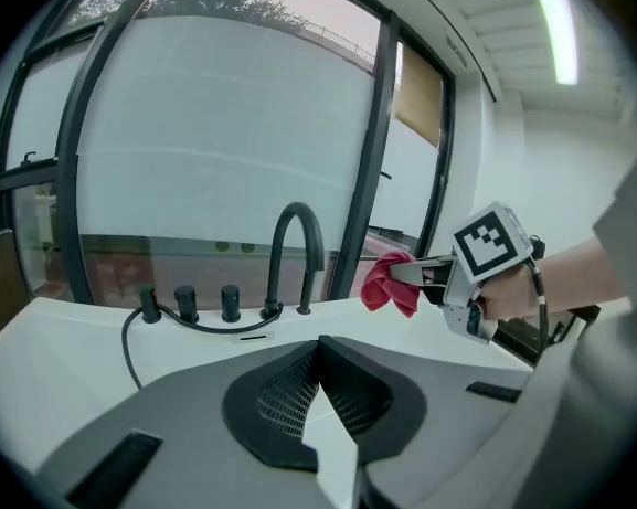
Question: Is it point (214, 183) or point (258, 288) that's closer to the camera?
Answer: point (214, 183)

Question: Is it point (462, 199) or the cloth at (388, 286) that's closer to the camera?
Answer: the cloth at (388, 286)

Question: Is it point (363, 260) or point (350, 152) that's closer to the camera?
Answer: point (350, 152)

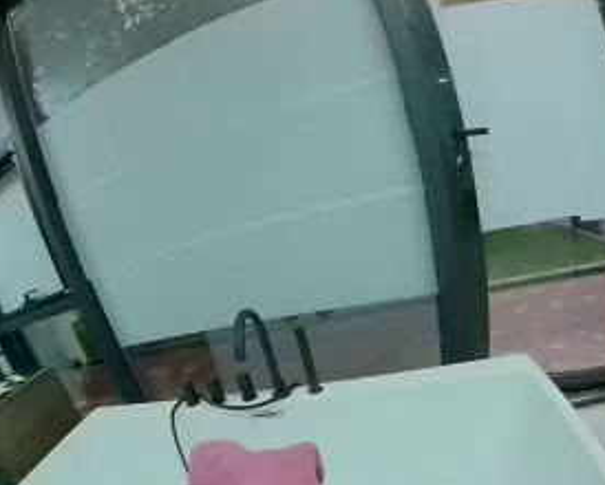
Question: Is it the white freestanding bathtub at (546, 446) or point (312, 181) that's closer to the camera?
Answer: the white freestanding bathtub at (546, 446)

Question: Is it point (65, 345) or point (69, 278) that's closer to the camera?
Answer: point (69, 278)

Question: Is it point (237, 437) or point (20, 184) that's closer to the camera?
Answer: point (237, 437)

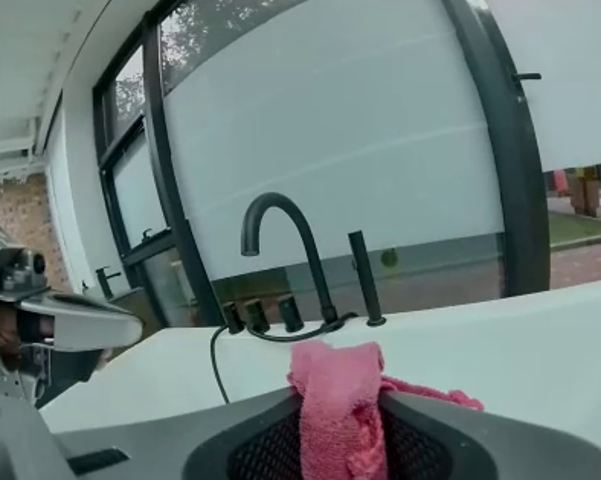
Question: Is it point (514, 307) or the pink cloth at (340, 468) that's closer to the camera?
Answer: the pink cloth at (340, 468)

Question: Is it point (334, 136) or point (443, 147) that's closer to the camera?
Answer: point (443, 147)

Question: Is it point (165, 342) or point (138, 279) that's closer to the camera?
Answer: point (165, 342)

